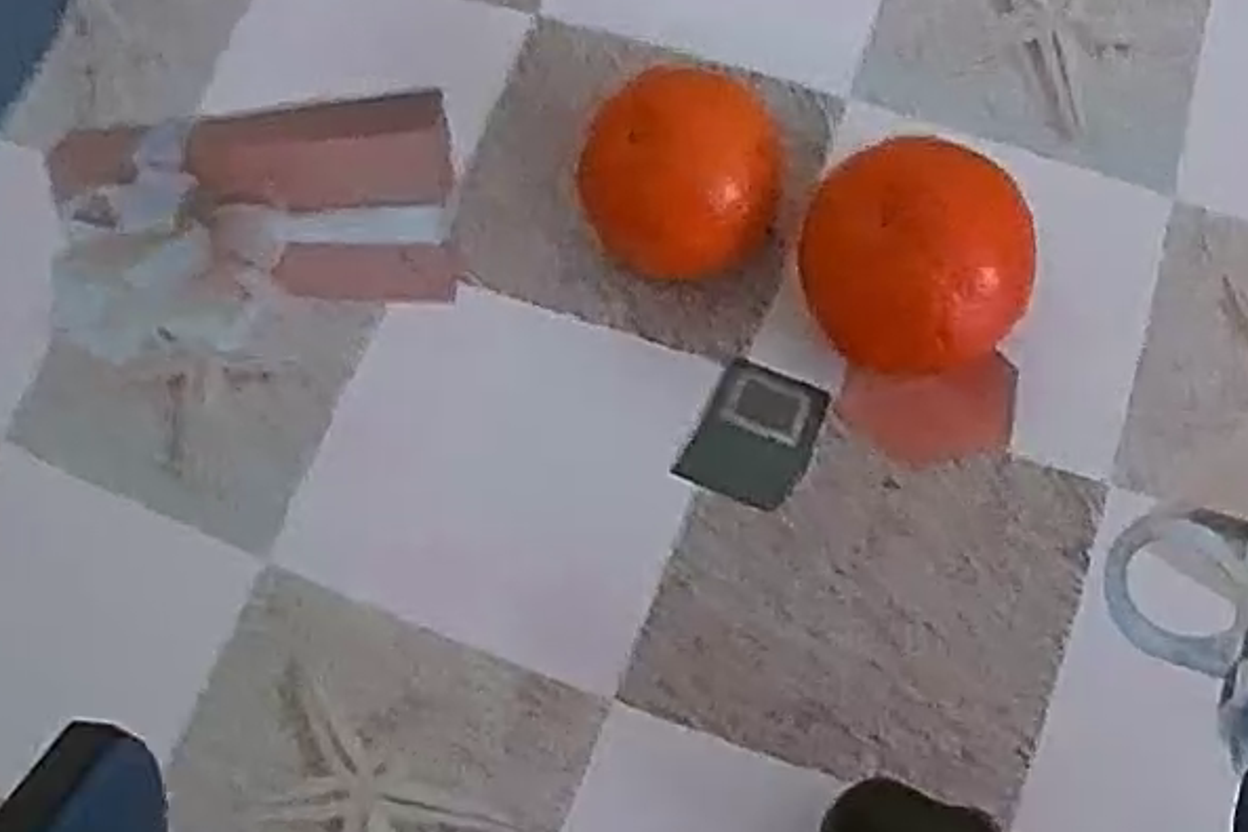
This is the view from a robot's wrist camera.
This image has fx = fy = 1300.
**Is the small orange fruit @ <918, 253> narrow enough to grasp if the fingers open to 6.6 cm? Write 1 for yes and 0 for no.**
1

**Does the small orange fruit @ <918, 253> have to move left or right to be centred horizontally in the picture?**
Left.

